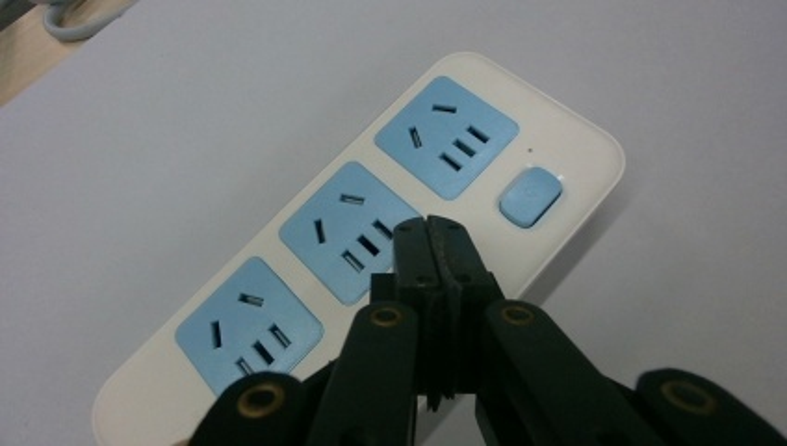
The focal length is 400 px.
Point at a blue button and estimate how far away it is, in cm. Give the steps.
Location: (533, 190)
Endpoints: (515, 181), (545, 211)
Size in the image = sqrt((545 - 515)^2 + (211 - 181)^2) = 42 px
Physical size: about 1.2 cm
Distance = focal length * physical size / size in the image = 400 * 1.2 / 42 = 11.4 cm
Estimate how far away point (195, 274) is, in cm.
15.9
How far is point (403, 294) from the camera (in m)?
0.078
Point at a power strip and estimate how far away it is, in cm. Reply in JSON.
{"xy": [479, 155], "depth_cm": 12.6}
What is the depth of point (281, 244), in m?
0.124
